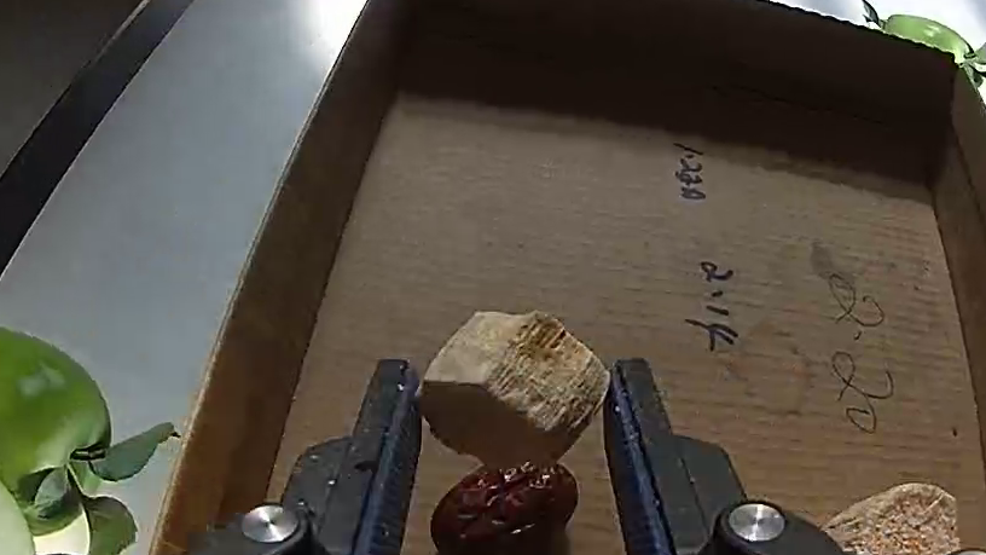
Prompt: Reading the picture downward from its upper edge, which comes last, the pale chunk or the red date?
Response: the red date

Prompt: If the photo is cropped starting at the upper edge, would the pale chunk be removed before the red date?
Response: yes

